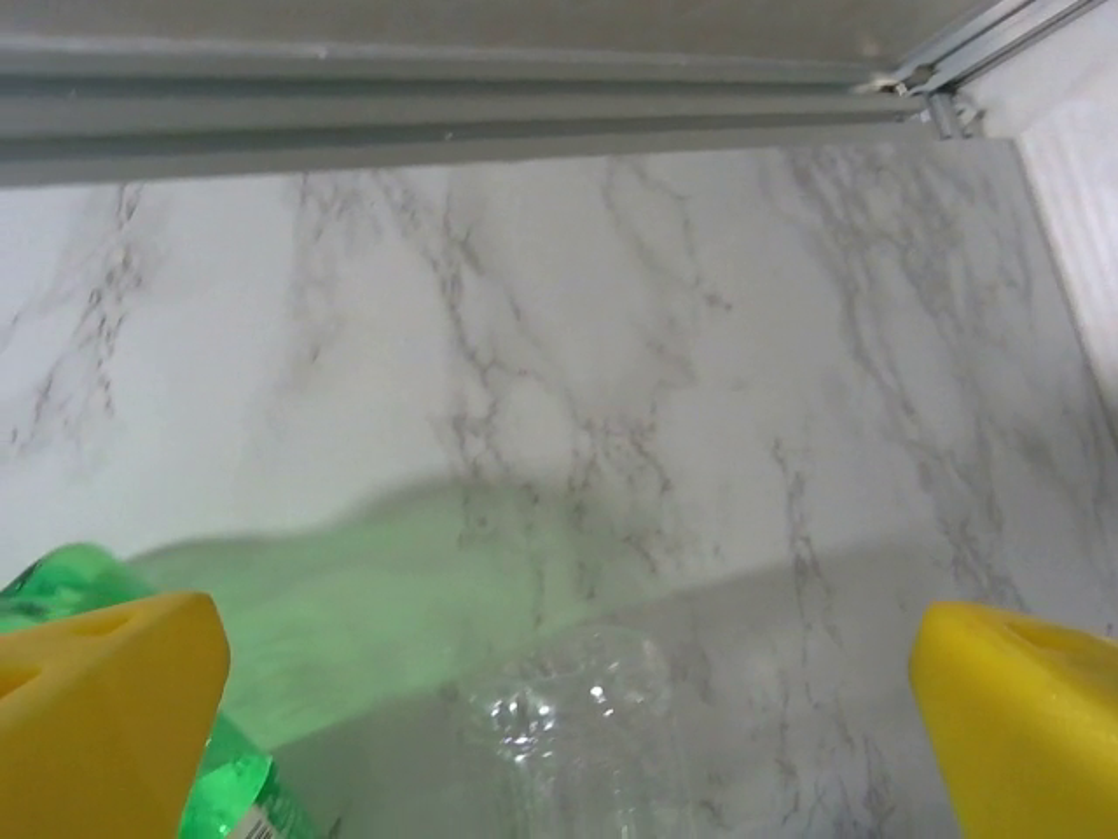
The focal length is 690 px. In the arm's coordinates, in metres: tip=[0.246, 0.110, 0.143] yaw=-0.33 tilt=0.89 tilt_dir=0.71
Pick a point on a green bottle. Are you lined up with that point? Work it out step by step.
Green bottle: pixel (238, 799)
Where the gripper would land if it went straight down: (335, 593)
Error right in the image ≈ -0.027 m
Error up in the image ≈ -0.045 m
Image right, in the arm's axes = (cos(yaw), sin(yaw)) = (cos(-0.33), sin(-0.33)) = (0.946, -0.324)
Image up, in the arm's axes = (-sin(yaw), cos(yaw)) = (0.324, 0.946)
Move = error right * image right + error up * image up = -0.027 * (0.946, -0.324) + (-0.045) * (0.324, 0.946) = (-0.040, -0.034) m
Target = tip + move = (0.246, 0.110) + (-0.040, -0.034) = (0.206, 0.076) m
Length of the move = sqrt((-0.040)^2 + (-0.034)^2) = 0.052 m
Lined up (within 0.02 m)? 0.052 >= 0.02, so no
